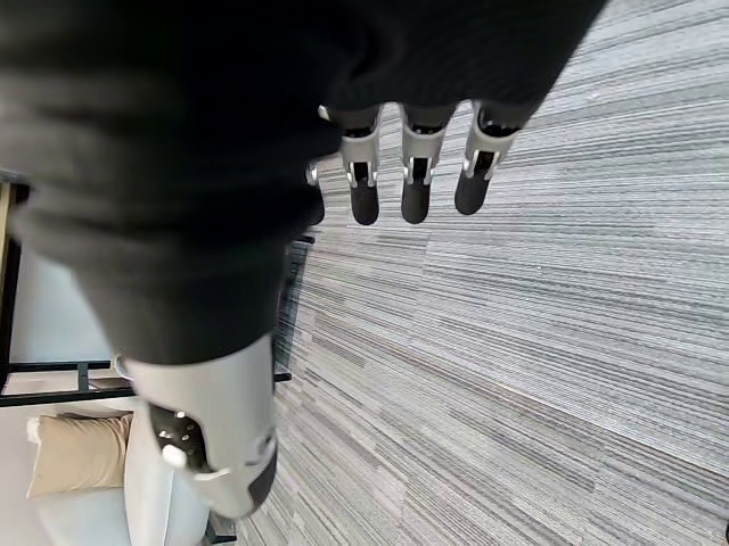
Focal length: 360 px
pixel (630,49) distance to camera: 545 mm
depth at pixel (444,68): 60 mm
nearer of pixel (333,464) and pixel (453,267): pixel (453,267)
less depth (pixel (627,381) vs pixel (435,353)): pixel (627,381)
